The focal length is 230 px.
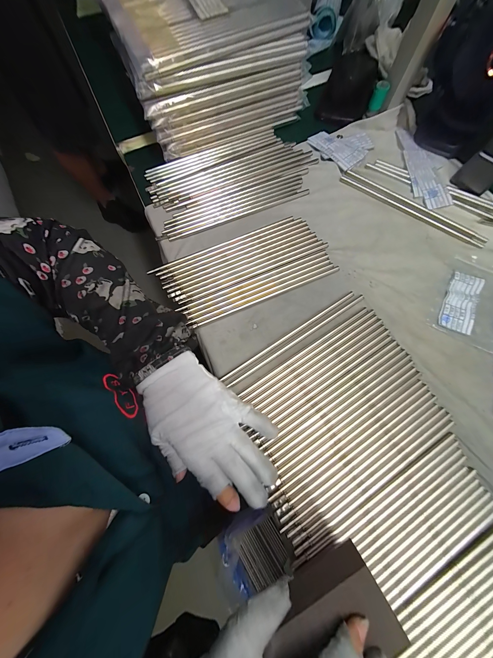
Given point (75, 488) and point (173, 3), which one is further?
point (173, 3)

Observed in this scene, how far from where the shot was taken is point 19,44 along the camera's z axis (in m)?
0.700

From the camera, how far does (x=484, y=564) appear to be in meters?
0.237

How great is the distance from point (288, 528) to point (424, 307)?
1.078 ft

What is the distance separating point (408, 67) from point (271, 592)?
2.127 ft

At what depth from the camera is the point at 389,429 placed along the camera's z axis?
0.270m

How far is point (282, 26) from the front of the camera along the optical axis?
0.999ft

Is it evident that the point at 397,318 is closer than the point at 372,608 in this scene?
No

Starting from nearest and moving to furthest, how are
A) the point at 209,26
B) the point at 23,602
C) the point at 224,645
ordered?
the point at 23,602 < the point at 224,645 < the point at 209,26

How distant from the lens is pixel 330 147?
0.392m

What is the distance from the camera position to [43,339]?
0.198 m

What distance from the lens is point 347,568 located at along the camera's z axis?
0.172m

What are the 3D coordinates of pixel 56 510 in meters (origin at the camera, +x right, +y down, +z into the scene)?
(-0.127, 0.122, 0.151)

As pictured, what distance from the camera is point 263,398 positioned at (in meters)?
0.279

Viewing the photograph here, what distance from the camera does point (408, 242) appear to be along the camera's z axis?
343 millimetres

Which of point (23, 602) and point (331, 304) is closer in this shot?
point (23, 602)

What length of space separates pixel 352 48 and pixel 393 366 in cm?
66.1

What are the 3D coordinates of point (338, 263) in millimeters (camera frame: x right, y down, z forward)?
(136, -97, 334)

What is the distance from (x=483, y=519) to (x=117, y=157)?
5.536ft

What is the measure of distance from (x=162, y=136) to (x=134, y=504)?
46.9cm

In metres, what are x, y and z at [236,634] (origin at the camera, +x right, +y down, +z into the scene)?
(-0.007, 0.217, 0.160)

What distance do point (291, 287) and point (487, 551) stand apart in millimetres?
362

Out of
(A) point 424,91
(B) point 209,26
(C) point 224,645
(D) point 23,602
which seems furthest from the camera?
(A) point 424,91
